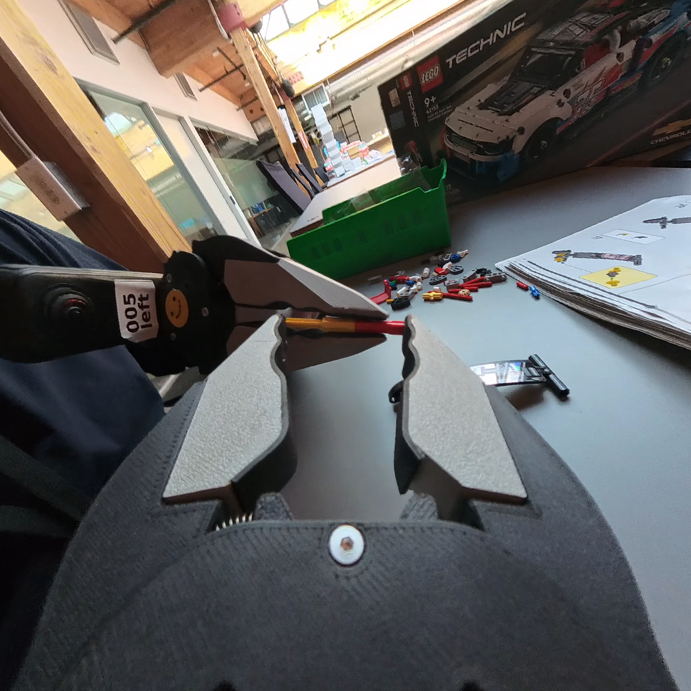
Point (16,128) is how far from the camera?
Point (16,128) lies at roughly 64.7 cm from the camera.

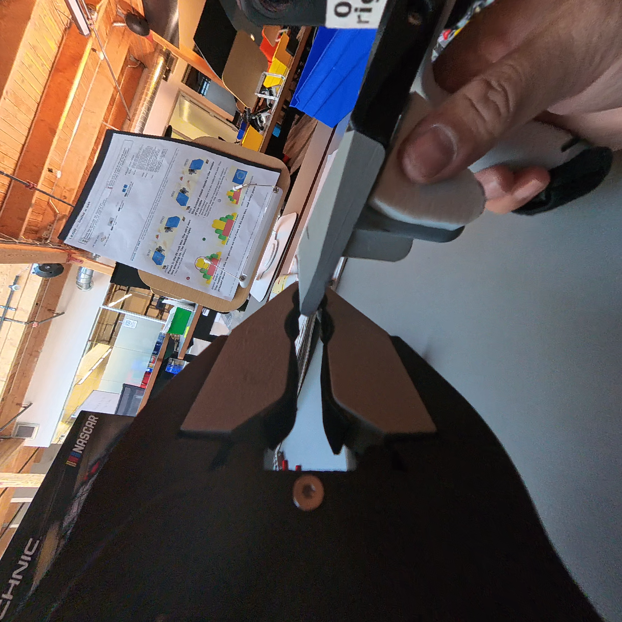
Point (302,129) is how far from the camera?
Point (302,129) lies at roughly 188.3 cm from the camera.

